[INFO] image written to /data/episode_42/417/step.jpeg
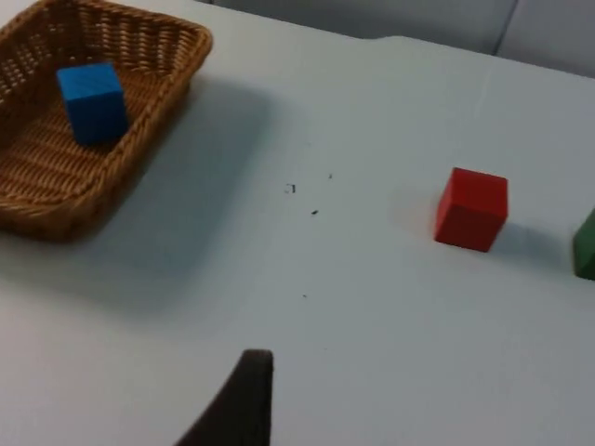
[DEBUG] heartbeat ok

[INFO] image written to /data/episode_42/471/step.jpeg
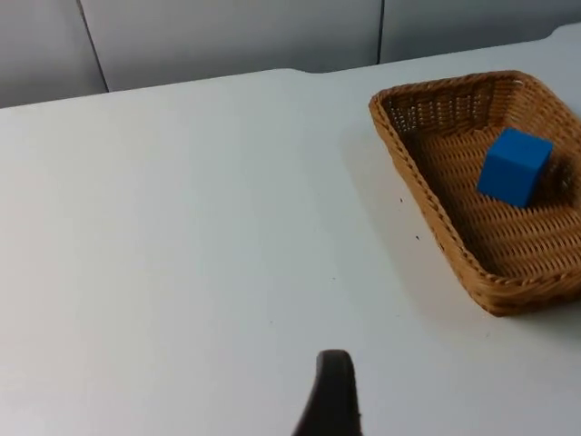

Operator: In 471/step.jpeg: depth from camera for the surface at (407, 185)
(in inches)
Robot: 22.1 in
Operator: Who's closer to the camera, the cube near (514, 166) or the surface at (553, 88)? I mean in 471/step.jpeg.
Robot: the cube near (514, 166)
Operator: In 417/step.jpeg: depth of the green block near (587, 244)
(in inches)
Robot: 19.9 in
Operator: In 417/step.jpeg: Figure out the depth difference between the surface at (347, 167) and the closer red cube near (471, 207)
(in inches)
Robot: 3.8 in
